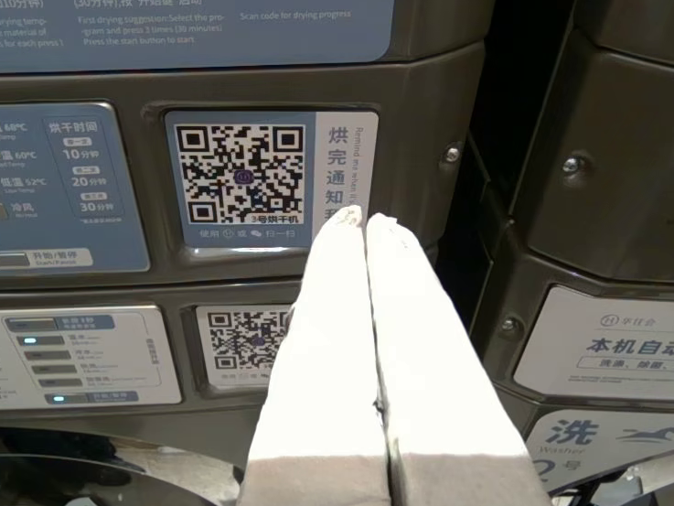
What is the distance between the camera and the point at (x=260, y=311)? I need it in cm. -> Around 37 cm.
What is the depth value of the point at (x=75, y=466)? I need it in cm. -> Roughly 53 cm from the viewpoint.
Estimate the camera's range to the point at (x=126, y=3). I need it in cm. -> It's 23 cm away.
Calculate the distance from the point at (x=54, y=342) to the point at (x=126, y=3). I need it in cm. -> Somewhere around 23 cm.
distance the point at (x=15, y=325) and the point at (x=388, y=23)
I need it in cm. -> Somewhere around 28 cm.
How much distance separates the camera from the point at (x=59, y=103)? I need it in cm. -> Roughly 26 cm from the viewpoint.
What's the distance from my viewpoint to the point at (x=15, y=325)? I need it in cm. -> It's 35 cm away.
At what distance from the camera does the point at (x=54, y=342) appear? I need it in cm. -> The camera is 37 cm from the point at (x=54, y=342).
